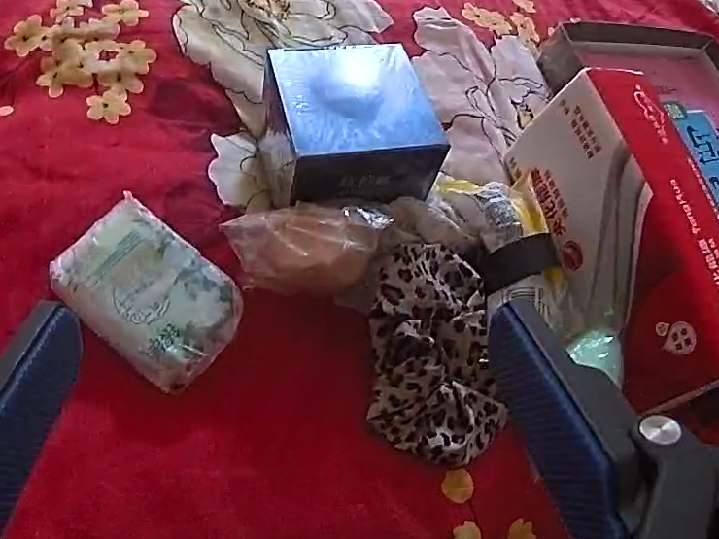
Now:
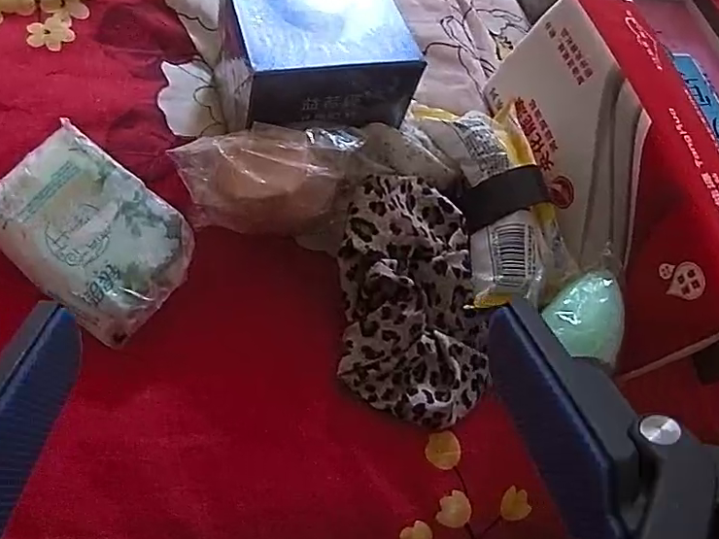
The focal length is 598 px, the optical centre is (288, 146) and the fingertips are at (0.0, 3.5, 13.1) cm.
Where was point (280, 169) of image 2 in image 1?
[320, 243]
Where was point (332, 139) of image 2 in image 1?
[366, 216]
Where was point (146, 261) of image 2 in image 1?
[202, 321]
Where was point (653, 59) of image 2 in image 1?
[658, 132]
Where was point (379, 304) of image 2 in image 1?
[404, 359]
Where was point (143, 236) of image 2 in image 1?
[199, 299]
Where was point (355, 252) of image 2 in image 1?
[384, 314]
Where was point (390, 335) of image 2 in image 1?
[413, 386]
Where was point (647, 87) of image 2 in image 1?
[651, 161]
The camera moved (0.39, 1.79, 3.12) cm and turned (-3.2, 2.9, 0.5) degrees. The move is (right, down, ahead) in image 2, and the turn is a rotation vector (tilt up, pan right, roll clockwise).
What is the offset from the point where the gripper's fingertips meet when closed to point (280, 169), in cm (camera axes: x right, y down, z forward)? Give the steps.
In image 1: (320, 243)
Lens distortion: small
Without the rotation = (320, 243) rotated by (3.2, -2.9, -0.5) degrees = (290, 209)
Parallax in y = 209 − 169 = 40 px
Pixels from centre = 209 − 146 = 63 px
Depth = (focal length × move down − pixels from centre × move ahead) ÷ parallax = (598 × 1.79 − 63 × 3.12) ÷ 40 = (1070.42 − 196.56) ÷ 40 = 873.86 ÷ 40 = 21.8 cm
Right of the camera = (x − centre x) × depth ÷ focal length = (280 − 288) × 21.8 ÷ 598 = -0.3 cm
Down from the camera = (y − centre y) × depth ÷ focal length = (169 − 146) × 21.8 ÷ 598 = 0.8 cm
Offset = (right, down, depth) − fingertips = (-0.3, 0.8, 21.8) − (0.0, 3.5, 13.1) = (-0.3, -2.7, 8.7) cm
Between the fingers? no
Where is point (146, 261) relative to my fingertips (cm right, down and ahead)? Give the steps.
In image 1: (202, 321)
Lens distortion: small
Without the rotation = (202, 321) rotated by (3.2, -2.9, -0.5) degrees = (174, 287)
Parallax in x = 174 − 146 = 28 px
Pixels from centre = 174 − 288 = -114 px
Depth = (focal length × move right − pixels from centre × move ahead) ÷ parallax = (598 × 0.39 − (-114) × 3.12) ÷ 28 = (233.22 − (-355.68)) ÷ 28 = 588.9 ÷ 28 = 21.0 cm
Right of the camera ≈ -5.2 cm
Down from the camera ≈ 4.2 cm
Offset = (right, down, depth) − fingertips = (-5.2, 4.2, 21.0) − (0.0, 3.5, 13.1) = (-5.2, 0.7, 7.9) cm
Between the fingers? no
